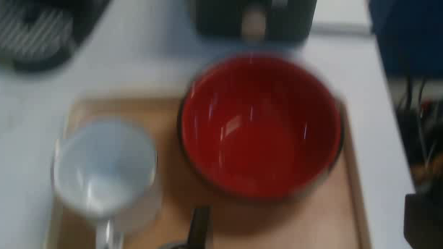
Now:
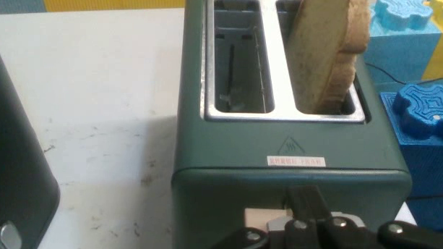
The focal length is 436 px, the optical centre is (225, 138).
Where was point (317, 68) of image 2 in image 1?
out of view
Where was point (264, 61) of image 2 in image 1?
out of view
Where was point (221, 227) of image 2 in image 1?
out of view
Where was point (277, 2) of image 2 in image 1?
out of view
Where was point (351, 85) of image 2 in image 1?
out of view
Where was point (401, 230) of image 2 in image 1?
out of view
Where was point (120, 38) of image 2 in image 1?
out of view
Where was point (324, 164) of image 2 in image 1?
out of view
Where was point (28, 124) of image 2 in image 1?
out of view
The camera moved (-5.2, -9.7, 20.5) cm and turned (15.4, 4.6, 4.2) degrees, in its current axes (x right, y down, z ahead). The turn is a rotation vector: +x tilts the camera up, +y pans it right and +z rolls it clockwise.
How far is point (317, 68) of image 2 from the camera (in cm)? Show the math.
Same point in image 1: out of view, so can't triangulate
Depth by eye ~ 29.1 cm
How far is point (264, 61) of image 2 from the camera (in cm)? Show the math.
Same point in image 1: out of view, so can't triangulate
Depth by eye ~ 29.8 cm
